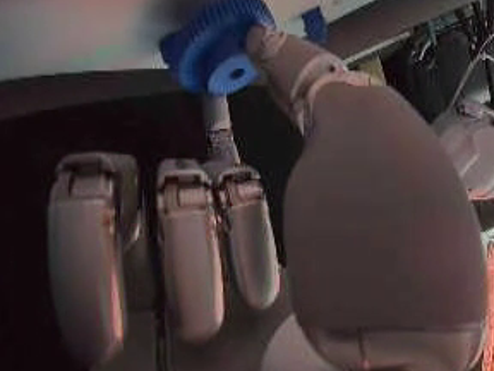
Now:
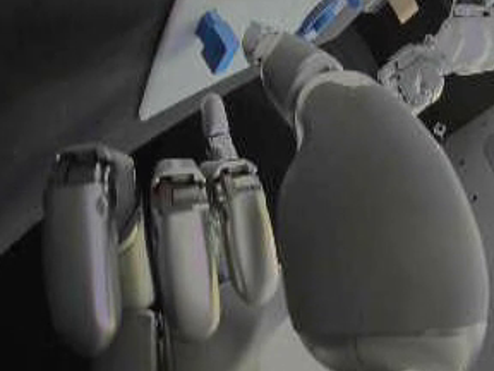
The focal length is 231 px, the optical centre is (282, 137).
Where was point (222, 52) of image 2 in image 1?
moved
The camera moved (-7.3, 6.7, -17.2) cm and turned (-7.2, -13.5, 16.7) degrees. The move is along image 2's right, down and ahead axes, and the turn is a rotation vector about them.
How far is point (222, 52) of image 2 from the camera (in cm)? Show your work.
Match in image 1: it moved, so can't triangulate
Depth ~ 12.2 cm
